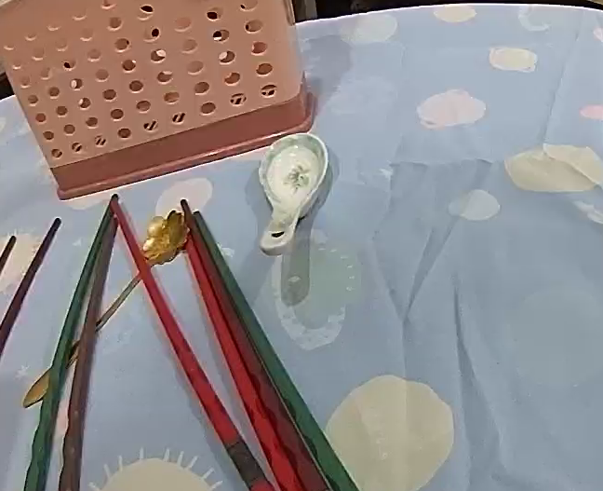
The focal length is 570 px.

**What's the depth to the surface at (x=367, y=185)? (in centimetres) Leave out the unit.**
29

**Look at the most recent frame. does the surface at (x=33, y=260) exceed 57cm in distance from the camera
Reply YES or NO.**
NO

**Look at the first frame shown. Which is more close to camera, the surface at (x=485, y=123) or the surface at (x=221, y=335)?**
surface at (x=221, y=335)

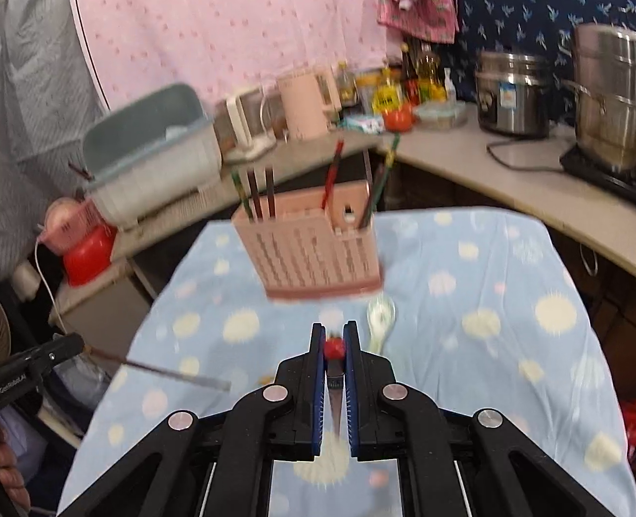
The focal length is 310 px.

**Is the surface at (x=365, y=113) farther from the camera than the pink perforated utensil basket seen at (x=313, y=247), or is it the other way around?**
surface at (x=365, y=113)

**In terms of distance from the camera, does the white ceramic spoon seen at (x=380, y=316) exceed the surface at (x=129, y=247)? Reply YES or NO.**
NO

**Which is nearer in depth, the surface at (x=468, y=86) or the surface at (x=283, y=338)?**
surface at (x=283, y=338)

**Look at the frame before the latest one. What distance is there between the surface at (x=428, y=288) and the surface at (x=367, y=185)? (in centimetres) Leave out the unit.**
8

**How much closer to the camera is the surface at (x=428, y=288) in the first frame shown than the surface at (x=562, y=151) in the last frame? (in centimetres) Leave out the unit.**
39

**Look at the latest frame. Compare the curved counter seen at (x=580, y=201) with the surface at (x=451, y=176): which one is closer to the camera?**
curved counter seen at (x=580, y=201)

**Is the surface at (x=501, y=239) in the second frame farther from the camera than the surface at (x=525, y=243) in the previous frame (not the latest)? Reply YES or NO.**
YES

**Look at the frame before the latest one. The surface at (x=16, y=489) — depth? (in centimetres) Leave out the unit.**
21

